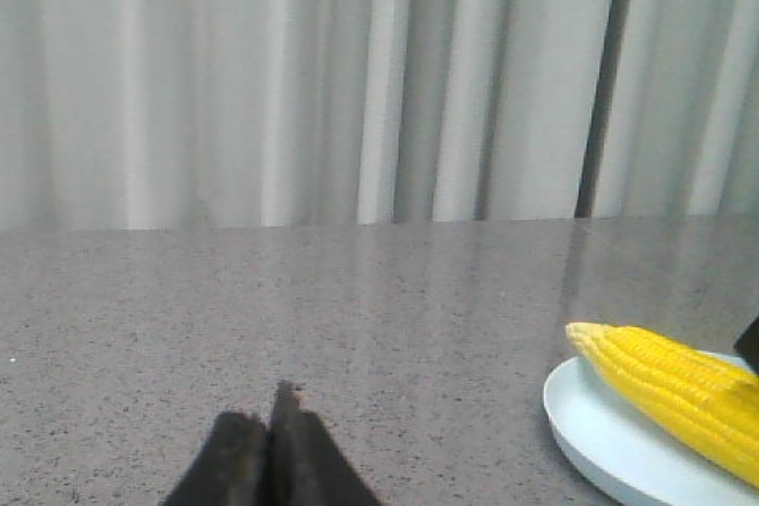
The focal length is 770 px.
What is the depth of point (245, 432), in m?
0.111
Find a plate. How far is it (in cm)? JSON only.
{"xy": [630, 459], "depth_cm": 41.0}
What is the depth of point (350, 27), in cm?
75.1
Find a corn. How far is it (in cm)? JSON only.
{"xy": [715, 405], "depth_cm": 39.2}
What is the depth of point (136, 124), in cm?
74.1
